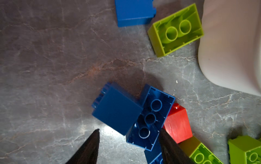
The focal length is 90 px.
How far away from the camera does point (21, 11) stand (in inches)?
3.80

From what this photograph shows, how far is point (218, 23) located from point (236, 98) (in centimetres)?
11.5

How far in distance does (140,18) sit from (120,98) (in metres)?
0.080

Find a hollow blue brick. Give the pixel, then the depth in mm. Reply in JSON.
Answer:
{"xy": [152, 120], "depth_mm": 105}

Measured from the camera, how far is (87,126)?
0.118 metres

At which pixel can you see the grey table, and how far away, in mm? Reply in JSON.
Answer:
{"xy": [49, 57], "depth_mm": 104}

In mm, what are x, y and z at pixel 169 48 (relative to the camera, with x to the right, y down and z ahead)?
(43, -33, 99)

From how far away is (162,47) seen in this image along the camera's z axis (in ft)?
0.307

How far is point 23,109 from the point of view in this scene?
108mm

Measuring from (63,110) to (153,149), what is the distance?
121mm

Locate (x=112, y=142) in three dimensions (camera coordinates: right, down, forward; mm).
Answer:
(-23, 77, 124)

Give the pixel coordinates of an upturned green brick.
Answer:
[245, 150]

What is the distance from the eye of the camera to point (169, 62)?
4.72 inches

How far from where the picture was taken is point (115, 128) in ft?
0.292

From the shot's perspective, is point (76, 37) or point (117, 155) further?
point (117, 155)

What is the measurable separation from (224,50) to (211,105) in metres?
0.085

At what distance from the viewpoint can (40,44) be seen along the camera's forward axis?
10.2 cm

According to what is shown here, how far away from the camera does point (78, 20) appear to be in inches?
4.06

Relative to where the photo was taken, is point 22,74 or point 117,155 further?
point 117,155

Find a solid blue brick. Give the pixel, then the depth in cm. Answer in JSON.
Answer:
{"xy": [117, 110], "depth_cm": 8.7}
